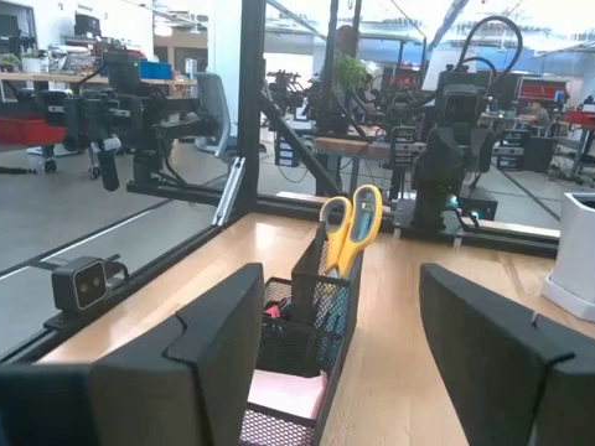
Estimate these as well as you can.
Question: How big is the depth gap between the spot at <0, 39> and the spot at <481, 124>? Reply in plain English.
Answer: The camera's distance to the spot at <0, 39> is greater than its distance to the spot at <481, 124> by 2.63 m.

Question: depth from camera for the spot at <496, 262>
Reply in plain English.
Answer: Seen from the camera, the spot at <496, 262> lies at a depth of 0.64 m.

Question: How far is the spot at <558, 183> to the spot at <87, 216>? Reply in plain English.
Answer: The direct distance between the spot at <558, 183> and the spot at <87, 216> works out to 4.46 m.

